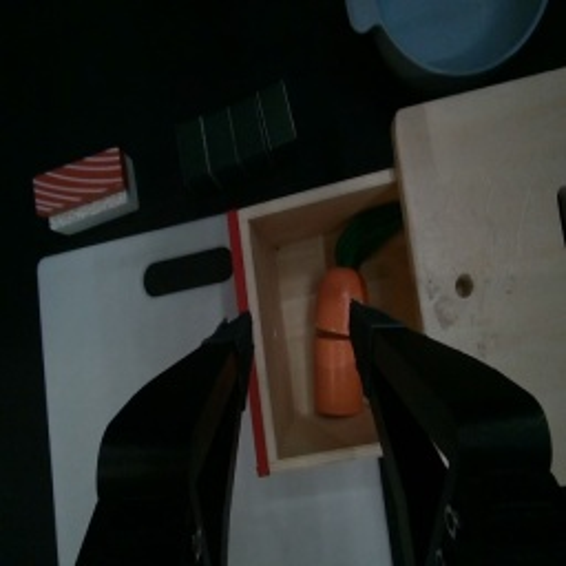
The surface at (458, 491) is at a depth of 7.4 cm.
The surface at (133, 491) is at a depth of 7.0 cm.
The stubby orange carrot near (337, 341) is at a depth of 24.2 cm.
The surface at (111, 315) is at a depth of 30.6 cm.
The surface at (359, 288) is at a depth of 25.0 cm.
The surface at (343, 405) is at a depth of 23.9 cm.
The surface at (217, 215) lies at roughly 30.8 cm from the camera.
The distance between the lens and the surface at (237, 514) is 27.7 cm.
